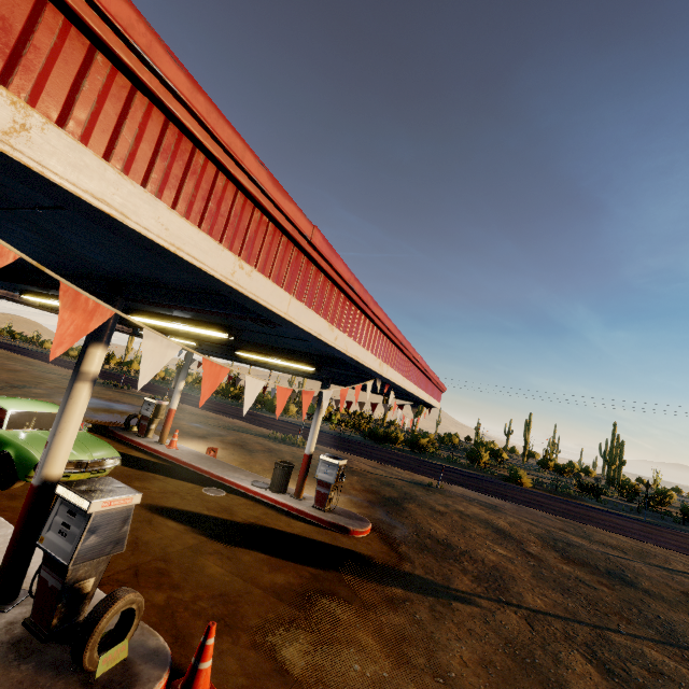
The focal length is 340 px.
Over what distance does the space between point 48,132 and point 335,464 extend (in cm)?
1009

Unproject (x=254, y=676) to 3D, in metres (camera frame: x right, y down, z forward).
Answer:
(-1.09, 4.03, 4.18)

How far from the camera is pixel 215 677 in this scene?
4039mm

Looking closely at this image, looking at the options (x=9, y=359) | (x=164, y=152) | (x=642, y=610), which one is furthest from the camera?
(x=9, y=359)

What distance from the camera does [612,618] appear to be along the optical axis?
7957mm

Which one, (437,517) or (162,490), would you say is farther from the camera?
(437,517)

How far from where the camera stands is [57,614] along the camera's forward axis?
3793mm

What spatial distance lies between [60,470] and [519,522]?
15555 mm

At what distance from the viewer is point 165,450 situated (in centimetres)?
1252

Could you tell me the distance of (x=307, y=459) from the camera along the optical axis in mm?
10922

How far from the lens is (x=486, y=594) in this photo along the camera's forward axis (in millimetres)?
7750

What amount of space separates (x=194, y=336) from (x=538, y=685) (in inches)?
377

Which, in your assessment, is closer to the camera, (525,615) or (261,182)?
(261,182)

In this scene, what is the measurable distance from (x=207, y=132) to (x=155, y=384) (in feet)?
148

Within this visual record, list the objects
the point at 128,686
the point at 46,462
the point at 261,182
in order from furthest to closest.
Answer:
the point at 46,462 > the point at 128,686 > the point at 261,182

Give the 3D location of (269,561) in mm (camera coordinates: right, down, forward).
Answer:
(-1514, 4391, 6973)

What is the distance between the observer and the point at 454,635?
5988 mm

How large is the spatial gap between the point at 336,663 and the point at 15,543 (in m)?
4.37

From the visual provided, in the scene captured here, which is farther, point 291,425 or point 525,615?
point 291,425

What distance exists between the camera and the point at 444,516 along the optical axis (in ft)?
42.2

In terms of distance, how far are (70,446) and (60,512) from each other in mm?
804

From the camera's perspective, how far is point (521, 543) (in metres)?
11.8

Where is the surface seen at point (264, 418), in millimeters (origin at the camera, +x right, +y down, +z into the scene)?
(-7217, 6636, 31000)
